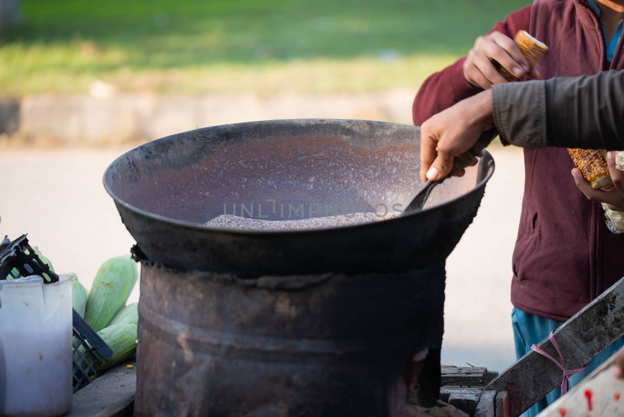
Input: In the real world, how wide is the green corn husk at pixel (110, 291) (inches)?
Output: 2.7 inches
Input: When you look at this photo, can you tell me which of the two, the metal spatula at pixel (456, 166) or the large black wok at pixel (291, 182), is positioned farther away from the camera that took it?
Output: The large black wok
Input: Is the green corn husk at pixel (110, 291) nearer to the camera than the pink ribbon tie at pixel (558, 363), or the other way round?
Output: The pink ribbon tie
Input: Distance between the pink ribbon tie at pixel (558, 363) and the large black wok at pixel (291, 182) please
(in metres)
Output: 0.461 metres
